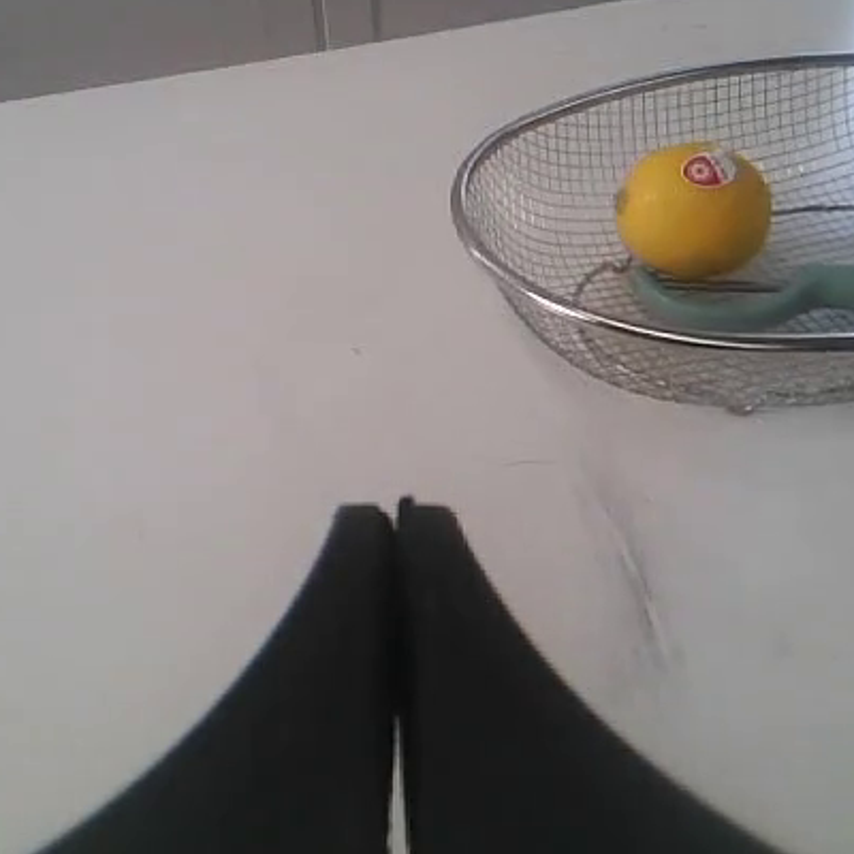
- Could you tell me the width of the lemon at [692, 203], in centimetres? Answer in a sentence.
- The width across the lemon at [692, 203] works out to 6 cm.
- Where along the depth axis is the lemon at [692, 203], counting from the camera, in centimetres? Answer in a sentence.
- The range from the camera to the lemon at [692, 203] is 42 cm.
